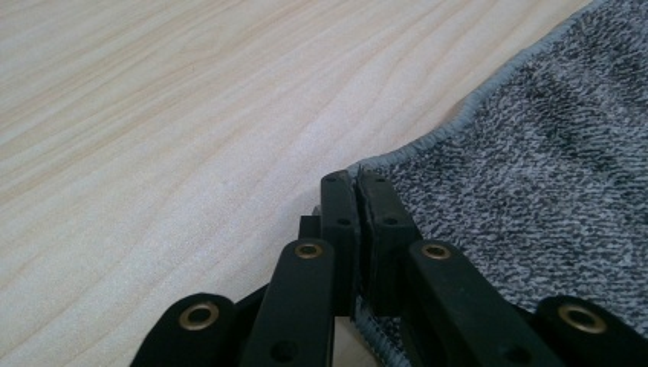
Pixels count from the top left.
Question: I'd like to know the distance between the spot at pixel [616, 198] and the spot at pixel [526, 97]. I need it in mm.
Answer: 43 millimeters

Question: How far is the spot at pixel [413, 256] from where the picture was taken? I need it in mm.
Answer: 71 millimeters

Question: Tell me the distance from the camera to the spot at pixel [63, 328]. I need it in mm.
Answer: 101 millimeters

